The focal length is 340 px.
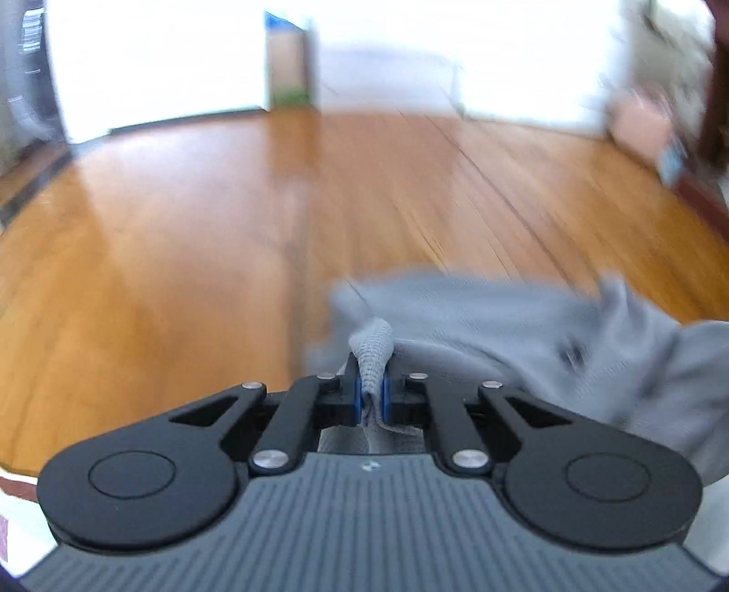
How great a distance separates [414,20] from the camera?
2.349 ft

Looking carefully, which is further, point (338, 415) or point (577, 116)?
point (577, 116)

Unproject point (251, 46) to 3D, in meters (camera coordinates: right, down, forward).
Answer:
(-0.334, -0.748, 0.770)

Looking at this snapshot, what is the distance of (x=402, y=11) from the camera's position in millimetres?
696

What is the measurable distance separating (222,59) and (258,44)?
0.124 meters

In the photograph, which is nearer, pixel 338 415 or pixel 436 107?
pixel 338 415

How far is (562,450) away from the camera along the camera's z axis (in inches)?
2.31

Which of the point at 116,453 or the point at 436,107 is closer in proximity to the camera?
the point at 116,453

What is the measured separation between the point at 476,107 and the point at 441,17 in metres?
0.318

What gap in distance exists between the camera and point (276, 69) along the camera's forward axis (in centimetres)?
83.1

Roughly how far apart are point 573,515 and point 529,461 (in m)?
0.017

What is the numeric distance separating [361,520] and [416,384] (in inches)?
2.39

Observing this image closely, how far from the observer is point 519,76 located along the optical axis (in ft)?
2.756

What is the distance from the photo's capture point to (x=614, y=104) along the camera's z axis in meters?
0.855

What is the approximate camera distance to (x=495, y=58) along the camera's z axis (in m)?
0.801

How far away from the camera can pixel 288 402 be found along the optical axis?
87 millimetres

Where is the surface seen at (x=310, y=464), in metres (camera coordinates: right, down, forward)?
(-0.010, 0.033, 0.061)
